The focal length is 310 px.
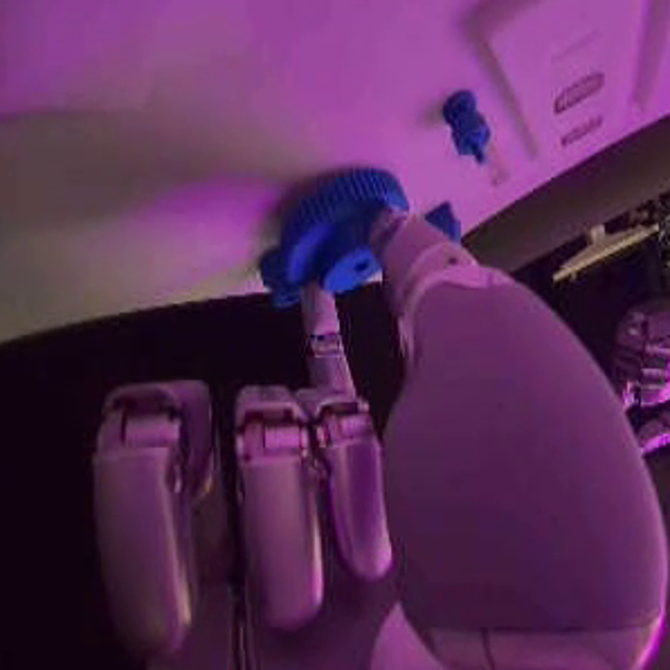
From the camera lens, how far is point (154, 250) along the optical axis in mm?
110

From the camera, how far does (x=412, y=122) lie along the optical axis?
0.326 feet

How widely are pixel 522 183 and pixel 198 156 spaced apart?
19.5 cm

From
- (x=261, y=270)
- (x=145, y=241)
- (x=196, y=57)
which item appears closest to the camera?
(x=196, y=57)

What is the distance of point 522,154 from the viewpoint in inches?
5.34

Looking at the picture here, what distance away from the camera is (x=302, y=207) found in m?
0.122

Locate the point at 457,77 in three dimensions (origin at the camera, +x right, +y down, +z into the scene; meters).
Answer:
(0.037, -0.070, 0.082)

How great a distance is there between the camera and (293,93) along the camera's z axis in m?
0.075

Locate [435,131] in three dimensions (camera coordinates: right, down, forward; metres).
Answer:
(0.037, -0.066, 0.107)

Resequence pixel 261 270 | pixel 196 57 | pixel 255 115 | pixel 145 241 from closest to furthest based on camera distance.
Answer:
pixel 196 57 → pixel 255 115 → pixel 145 241 → pixel 261 270

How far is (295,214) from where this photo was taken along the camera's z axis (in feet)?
0.409

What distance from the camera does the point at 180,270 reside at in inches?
5.19

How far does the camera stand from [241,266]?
153 mm

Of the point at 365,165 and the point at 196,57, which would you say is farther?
the point at 365,165

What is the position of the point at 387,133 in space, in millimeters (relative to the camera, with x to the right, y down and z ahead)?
(17, -60, 102)

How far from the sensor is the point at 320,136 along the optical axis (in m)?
0.093

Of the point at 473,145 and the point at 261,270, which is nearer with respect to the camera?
the point at 473,145

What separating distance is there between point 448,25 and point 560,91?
59 millimetres

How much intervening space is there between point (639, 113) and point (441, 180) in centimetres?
13.2

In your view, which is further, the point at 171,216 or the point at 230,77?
the point at 171,216

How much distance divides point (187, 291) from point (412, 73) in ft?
0.426

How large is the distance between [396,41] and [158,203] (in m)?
0.081

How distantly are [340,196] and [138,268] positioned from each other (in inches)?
3.41
